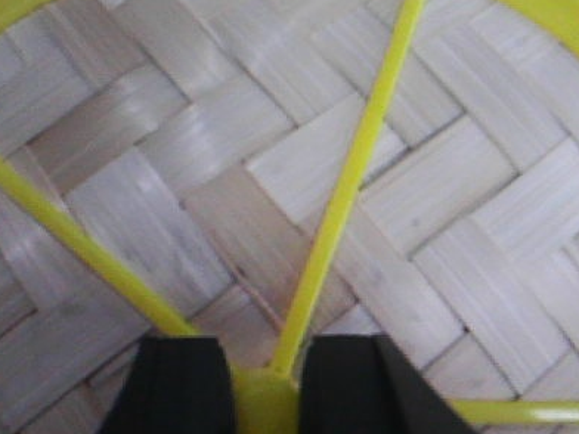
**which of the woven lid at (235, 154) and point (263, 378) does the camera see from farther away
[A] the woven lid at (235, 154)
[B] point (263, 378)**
[A] the woven lid at (235, 154)

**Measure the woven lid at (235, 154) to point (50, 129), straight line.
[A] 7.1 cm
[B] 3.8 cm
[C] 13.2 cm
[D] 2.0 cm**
[B] 3.8 cm

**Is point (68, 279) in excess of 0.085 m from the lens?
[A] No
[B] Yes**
[B] Yes

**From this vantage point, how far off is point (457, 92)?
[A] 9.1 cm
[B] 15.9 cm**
[B] 15.9 cm

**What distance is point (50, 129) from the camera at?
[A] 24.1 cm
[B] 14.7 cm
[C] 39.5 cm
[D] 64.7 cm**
[B] 14.7 cm

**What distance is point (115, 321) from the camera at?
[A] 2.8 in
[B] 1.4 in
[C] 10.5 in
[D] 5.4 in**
[D] 5.4 in

